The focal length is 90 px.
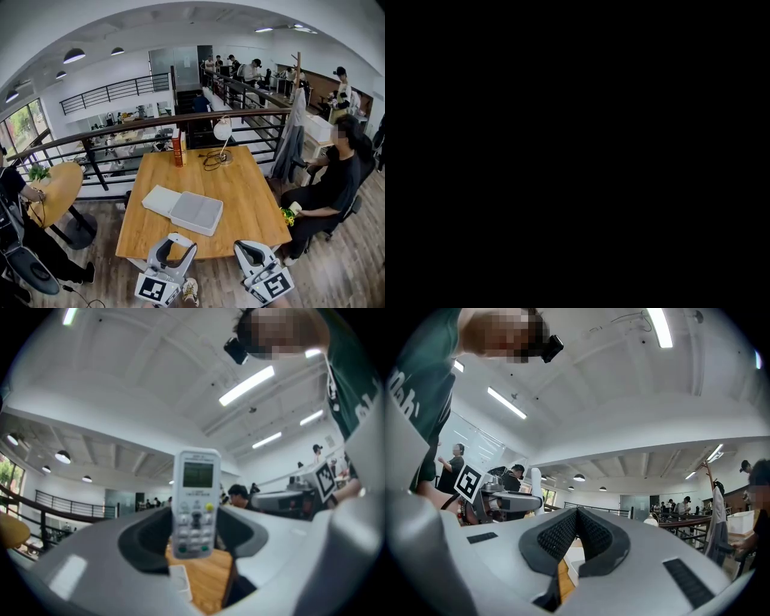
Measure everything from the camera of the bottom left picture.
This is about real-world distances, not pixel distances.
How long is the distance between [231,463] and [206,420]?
7.589 ft

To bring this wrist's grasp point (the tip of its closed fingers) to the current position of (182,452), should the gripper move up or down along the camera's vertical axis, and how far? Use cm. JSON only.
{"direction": "up", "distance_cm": 6.4}

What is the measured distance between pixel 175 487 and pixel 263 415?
4127 millimetres

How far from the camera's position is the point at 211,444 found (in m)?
3.32

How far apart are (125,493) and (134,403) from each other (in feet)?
22.96

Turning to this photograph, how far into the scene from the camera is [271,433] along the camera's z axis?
333.0 cm

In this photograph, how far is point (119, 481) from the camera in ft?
17.63

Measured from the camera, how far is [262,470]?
3.93 metres

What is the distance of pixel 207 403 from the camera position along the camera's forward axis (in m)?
2.39

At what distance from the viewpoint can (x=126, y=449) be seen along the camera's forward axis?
12.907ft

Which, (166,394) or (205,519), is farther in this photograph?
(166,394)

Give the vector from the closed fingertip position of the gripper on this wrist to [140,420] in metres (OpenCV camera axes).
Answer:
(-1.054, -0.896, 1.477)

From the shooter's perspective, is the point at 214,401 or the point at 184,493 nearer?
the point at 184,493

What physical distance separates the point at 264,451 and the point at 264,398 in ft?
9.51

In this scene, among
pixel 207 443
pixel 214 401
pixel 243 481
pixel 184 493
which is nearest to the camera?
pixel 184 493

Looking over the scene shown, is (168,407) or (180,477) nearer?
(180,477)

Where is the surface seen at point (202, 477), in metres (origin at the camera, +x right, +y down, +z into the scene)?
(0.010, 0.016, 0.095)

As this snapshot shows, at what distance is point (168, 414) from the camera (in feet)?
7.42

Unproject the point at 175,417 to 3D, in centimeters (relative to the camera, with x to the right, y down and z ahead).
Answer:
(-51.7, -126.9, 238.6)

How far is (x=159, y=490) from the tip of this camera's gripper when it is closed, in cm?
820.7

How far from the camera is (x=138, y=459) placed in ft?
15.97

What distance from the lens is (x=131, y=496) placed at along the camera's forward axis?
6.29 m

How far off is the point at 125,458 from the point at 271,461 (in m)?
7.91

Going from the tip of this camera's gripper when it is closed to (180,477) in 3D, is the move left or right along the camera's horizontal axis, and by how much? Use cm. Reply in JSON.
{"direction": "left", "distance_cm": 2.1}

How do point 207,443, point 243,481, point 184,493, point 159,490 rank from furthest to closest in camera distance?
1. point 159,490
2. point 243,481
3. point 207,443
4. point 184,493

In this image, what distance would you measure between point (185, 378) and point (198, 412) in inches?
42.40

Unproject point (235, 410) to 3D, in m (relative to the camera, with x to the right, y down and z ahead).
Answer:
(1.309, -1.609, 2.428)
